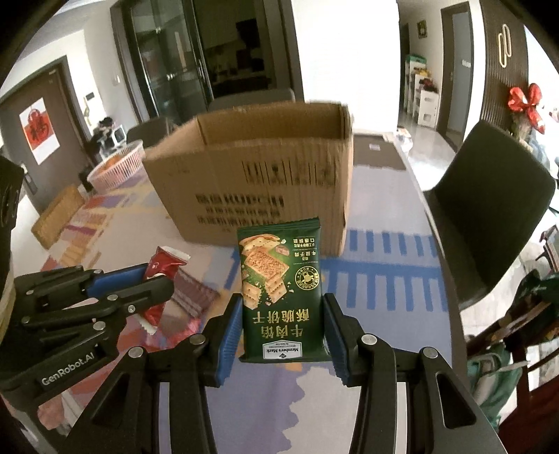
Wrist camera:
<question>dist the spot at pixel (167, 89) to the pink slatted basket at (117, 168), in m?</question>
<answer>Approx. 1.424 m.</answer>
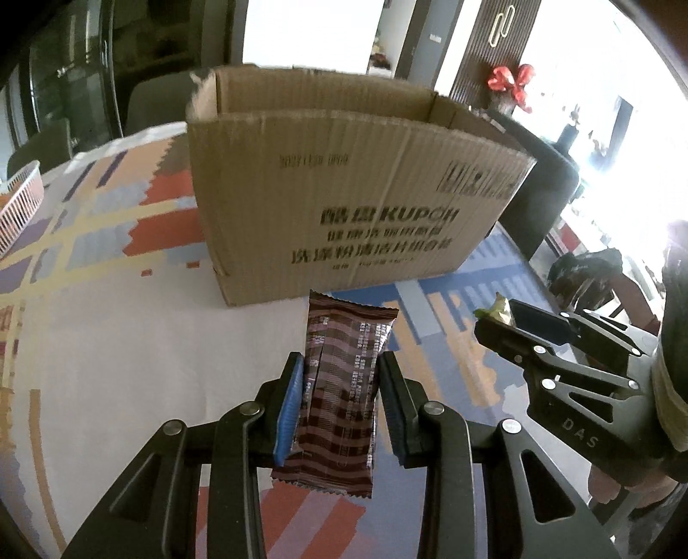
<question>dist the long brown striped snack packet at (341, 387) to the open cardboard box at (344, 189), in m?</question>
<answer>Approx. 0.097 m.</answer>
